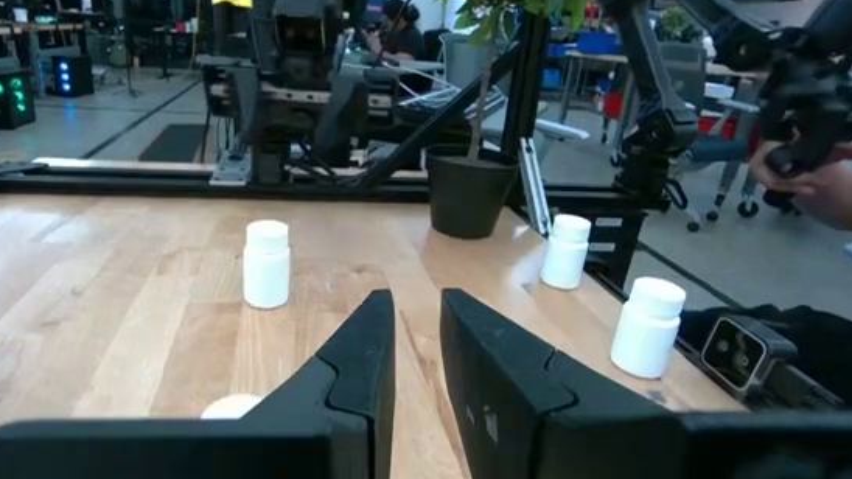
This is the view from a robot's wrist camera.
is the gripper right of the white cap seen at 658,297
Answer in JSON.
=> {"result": false}
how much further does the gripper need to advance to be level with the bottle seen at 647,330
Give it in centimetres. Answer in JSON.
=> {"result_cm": 23.5}
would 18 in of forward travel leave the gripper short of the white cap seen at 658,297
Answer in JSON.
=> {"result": false}
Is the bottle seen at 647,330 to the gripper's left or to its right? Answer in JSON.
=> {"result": "right"}
